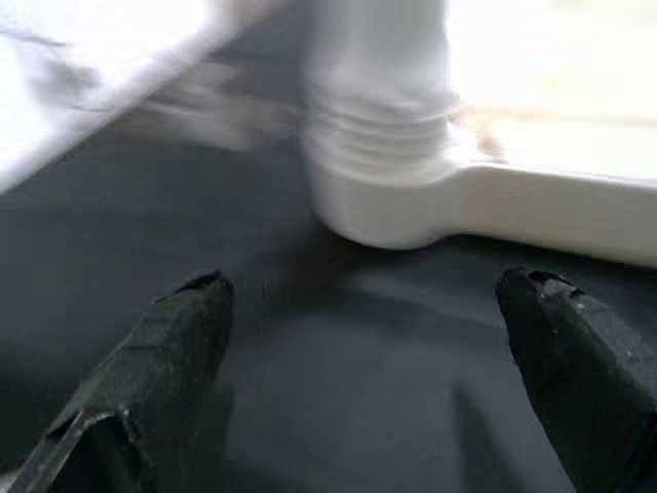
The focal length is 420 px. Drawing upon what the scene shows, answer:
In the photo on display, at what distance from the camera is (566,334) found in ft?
0.246

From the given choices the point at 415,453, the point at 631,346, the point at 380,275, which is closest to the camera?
the point at 631,346

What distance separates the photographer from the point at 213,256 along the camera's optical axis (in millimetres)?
186

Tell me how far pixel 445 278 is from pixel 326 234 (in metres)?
0.055

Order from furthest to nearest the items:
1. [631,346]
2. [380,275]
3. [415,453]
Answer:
[380,275], [415,453], [631,346]

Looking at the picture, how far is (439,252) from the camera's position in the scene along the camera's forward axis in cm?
18.2

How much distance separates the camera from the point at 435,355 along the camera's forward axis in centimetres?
14.7

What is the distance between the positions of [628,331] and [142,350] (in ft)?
0.270

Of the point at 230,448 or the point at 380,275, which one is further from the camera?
the point at 380,275

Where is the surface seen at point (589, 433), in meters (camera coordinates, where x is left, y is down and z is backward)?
(-0.042, 0.031, -0.068)

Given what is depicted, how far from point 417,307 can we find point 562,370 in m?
0.089

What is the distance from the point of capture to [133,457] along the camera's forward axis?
6.1 cm

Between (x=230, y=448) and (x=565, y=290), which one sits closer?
(x=565, y=290)

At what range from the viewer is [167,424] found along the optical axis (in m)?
0.069

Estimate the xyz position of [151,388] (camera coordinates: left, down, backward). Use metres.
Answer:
(0.027, 0.022, -0.064)

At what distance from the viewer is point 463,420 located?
13.0 centimetres

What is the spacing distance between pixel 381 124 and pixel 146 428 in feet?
0.366

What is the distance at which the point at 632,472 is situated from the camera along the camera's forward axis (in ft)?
0.207

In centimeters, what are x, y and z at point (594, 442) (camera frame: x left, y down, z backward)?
(-4.3, 3.2, -6.7)

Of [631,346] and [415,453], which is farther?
[415,453]

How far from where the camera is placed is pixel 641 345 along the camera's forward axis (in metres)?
0.068

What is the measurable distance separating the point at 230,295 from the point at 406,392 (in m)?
0.070

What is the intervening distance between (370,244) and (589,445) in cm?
11.6
